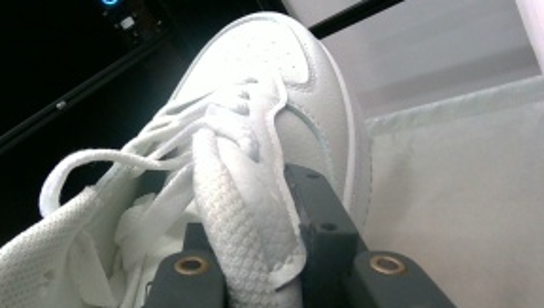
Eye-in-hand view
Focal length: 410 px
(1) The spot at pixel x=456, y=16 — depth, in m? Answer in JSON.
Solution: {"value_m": 1.520}
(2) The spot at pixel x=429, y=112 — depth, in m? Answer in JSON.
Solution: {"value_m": 0.357}
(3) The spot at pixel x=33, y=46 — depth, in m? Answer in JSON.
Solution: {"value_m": 1.153}
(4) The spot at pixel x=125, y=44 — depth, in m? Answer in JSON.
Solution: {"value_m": 1.365}
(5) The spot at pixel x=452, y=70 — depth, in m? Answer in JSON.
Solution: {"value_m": 1.631}
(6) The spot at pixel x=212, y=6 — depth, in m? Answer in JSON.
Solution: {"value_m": 1.463}
